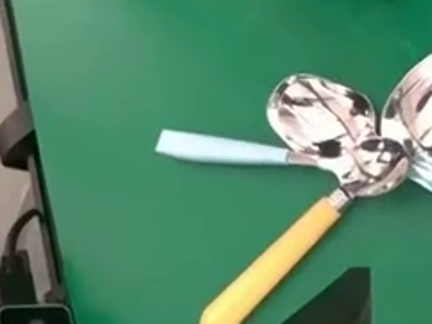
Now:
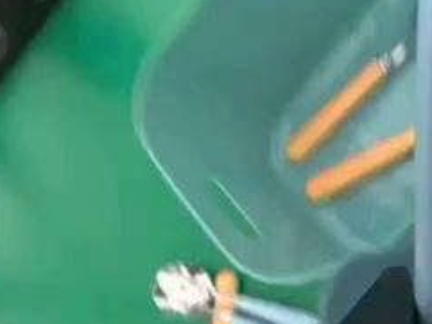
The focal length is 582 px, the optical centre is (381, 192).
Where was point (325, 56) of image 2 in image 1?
out of view
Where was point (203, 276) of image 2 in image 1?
out of view
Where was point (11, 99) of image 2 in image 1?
out of view
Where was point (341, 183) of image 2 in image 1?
out of view
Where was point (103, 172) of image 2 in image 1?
out of view
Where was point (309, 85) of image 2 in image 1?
out of view
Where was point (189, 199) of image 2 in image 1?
out of view
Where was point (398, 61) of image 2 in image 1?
out of view
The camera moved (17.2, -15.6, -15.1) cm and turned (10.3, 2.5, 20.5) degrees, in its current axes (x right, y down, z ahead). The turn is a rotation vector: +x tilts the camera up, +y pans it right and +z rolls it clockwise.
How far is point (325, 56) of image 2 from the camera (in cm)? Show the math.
Same point in image 1: out of view, so can't triangulate
Depth by eye ~ 42.2 cm
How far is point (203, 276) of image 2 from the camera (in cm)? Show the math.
Same point in image 1: out of view, so can't triangulate
Depth by eye ~ 43.0 cm
